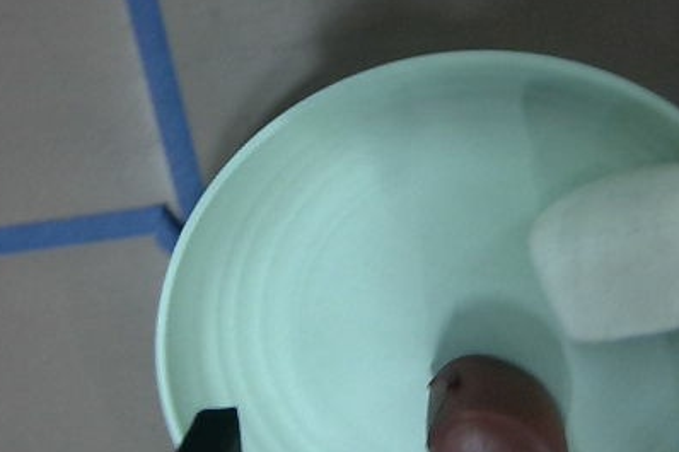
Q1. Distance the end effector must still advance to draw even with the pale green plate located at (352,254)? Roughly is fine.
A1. 10 cm

